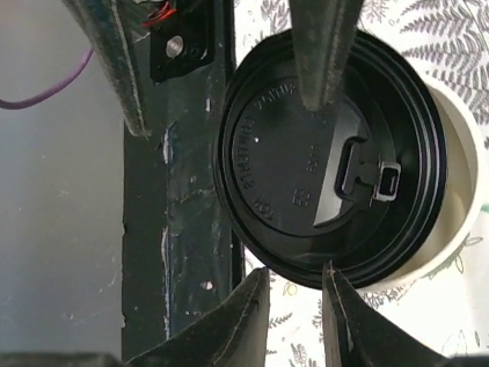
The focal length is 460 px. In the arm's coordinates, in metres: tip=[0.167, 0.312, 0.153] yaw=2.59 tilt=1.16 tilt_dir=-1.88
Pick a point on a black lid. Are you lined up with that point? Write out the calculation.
Black lid: at (338, 184)
Spot straight below the gripper: (307, 279)
Error right in the image ≈ 0.011 m
Error up in the image ≈ 0.033 m
Image right, in the arm's axes = (cos(yaw), sin(yaw)) = (cos(2.59), sin(2.59)) = (-0.852, 0.524)
Image up, in the arm's axes = (-sin(yaw), cos(yaw)) = (-0.524, -0.852)
Move = error right × image right + error up × image up = 0.011 × (-0.852, 0.524) + 0.033 × (-0.524, -0.852) = (-0.027, -0.022) m
New position = tip + move = (0.167, 0.312) + (-0.027, -0.022) = (0.140, 0.290) m
Distance to move = √((-0.027)² + (-0.022)²) = 0.035 m
Lined up (within 0.02 m)? 0.035 ≥ 0.02, so no
